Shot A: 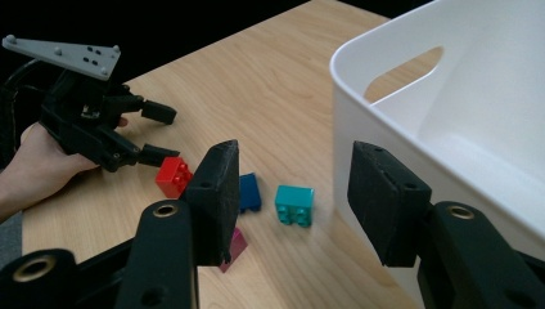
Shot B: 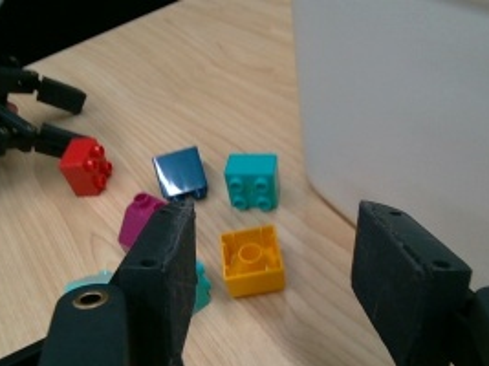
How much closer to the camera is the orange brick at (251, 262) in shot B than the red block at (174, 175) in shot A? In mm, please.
63 mm
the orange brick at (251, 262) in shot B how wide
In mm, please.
32 mm
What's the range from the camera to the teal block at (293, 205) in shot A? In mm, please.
234 mm
